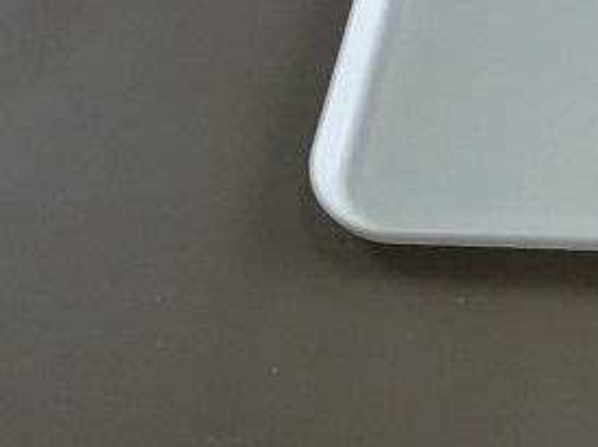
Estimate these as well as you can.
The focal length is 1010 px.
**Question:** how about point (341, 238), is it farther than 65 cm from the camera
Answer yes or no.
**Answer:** no

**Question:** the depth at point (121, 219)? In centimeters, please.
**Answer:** 39

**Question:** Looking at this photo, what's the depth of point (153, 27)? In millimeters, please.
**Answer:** 437

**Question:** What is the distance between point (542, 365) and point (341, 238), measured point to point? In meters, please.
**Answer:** 0.09

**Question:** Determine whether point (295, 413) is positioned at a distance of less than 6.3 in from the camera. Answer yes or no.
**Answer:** no

